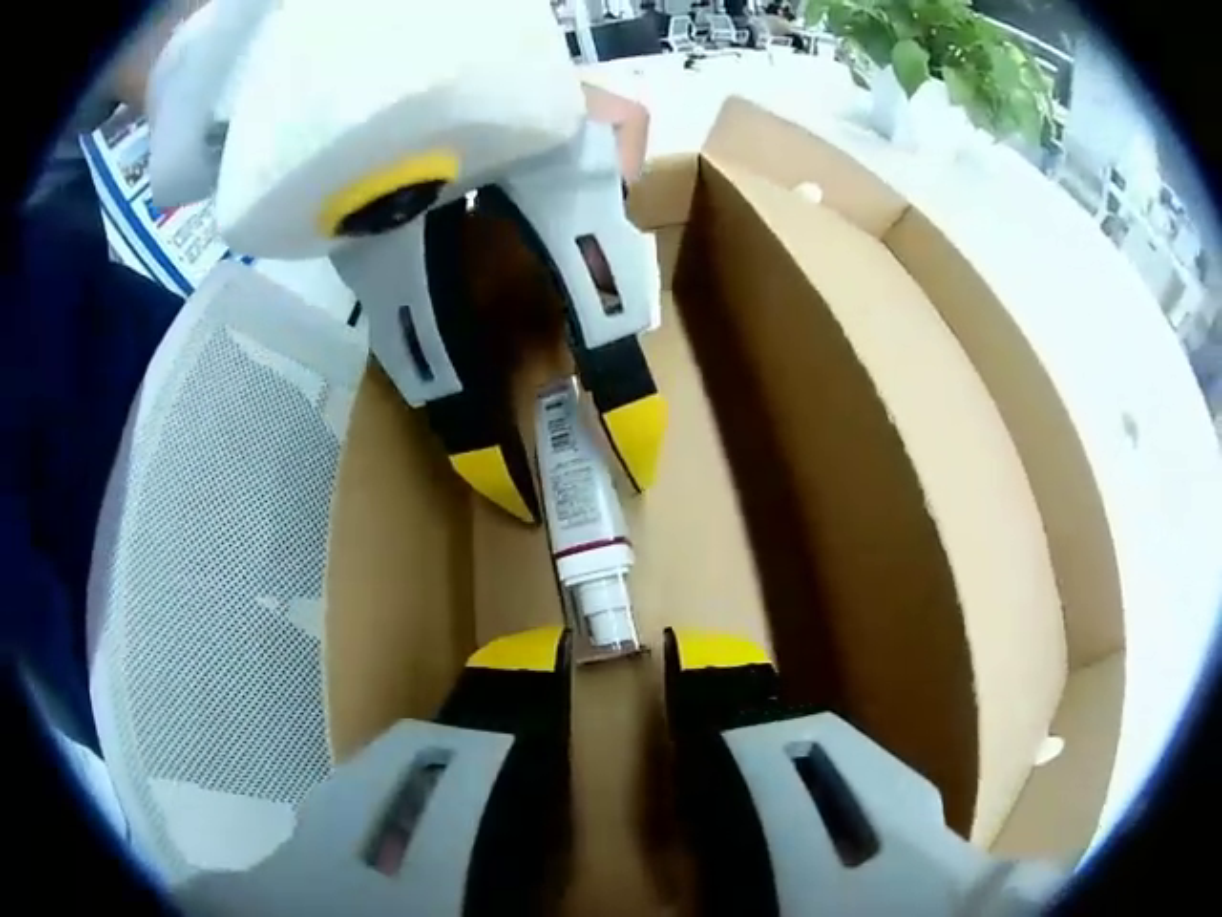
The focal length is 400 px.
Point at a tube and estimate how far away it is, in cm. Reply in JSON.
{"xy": [587, 533], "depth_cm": 13.7}
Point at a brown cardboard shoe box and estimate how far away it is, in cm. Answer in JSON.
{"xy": [871, 505], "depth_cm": 9.1}
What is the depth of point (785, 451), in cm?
14.5
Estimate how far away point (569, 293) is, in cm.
10.7
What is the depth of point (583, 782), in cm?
12.2
